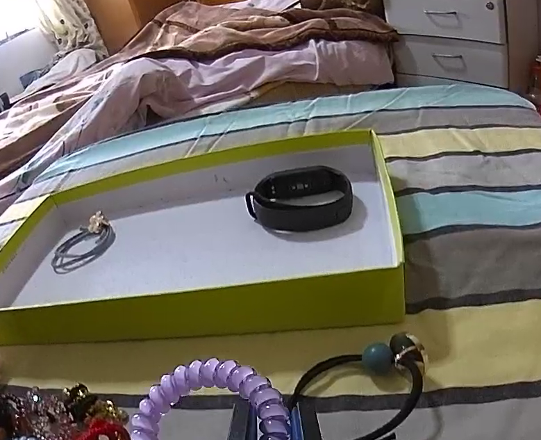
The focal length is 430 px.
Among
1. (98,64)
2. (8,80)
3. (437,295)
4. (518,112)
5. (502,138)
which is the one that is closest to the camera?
(437,295)

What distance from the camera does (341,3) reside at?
1.336 m

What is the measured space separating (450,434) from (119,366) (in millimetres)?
161

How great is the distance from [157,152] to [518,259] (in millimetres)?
361

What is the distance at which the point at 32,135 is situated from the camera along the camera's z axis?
92.6cm

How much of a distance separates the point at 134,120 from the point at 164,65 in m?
0.173

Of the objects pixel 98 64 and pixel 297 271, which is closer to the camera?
pixel 297 271

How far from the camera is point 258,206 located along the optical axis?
263mm

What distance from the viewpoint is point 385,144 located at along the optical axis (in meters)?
0.338

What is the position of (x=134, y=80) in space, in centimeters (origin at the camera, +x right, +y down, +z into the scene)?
(-28.0, -30.2, 84.0)

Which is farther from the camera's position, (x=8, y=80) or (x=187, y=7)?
(x=8, y=80)

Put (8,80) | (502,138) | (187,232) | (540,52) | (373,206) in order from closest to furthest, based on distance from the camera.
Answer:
(373,206) < (187,232) < (502,138) < (540,52) < (8,80)

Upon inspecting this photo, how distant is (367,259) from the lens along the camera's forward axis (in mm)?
224

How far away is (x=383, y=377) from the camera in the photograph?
0.163 m

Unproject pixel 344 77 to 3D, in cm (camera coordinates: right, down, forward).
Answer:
(20.9, -41.7, 117.8)

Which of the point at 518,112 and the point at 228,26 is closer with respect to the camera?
the point at 518,112

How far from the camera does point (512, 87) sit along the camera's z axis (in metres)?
1.091

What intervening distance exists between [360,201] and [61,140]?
2.281ft

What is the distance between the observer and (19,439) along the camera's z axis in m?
0.156

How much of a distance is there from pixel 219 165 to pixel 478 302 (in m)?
0.208

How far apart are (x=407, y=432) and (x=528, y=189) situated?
7.60 inches

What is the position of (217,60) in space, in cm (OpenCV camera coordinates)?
(-13.7, -42.5, 107.1)

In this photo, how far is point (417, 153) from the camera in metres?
0.316
